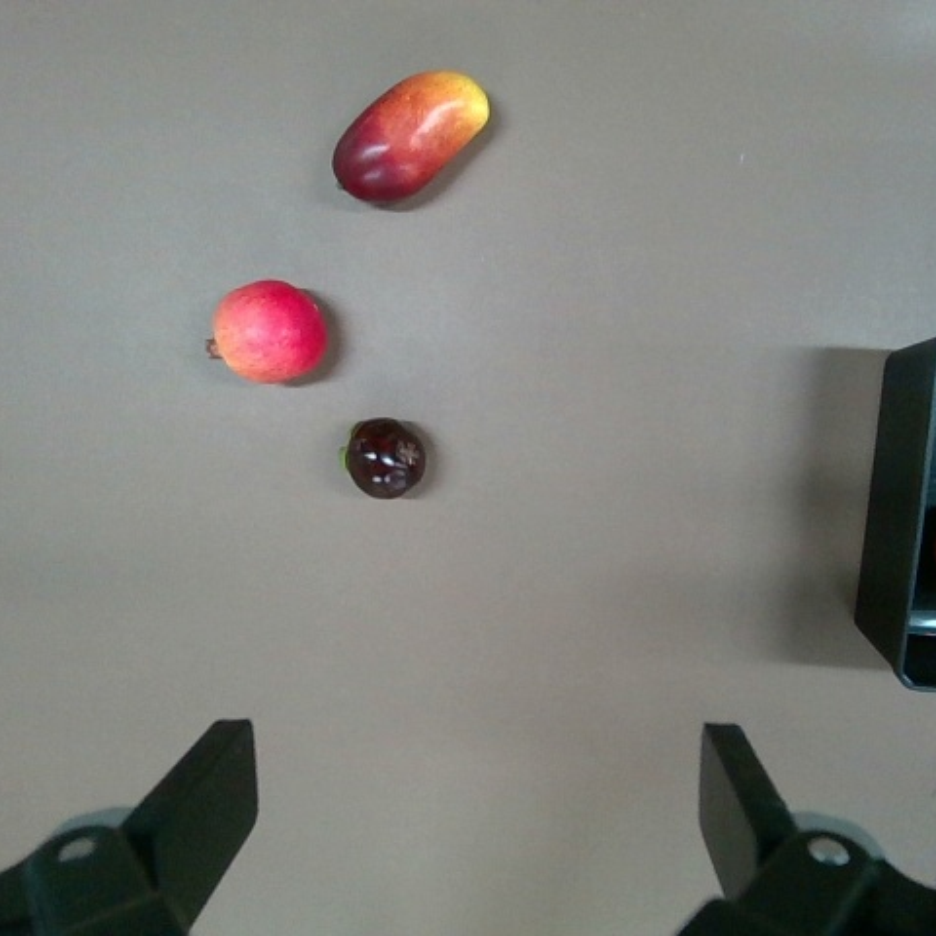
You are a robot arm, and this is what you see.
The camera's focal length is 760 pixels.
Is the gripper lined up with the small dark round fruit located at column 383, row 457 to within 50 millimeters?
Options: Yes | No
No
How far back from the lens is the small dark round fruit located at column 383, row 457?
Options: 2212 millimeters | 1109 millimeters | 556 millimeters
556 millimeters
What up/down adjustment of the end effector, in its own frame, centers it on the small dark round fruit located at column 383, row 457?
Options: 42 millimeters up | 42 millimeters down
42 millimeters up
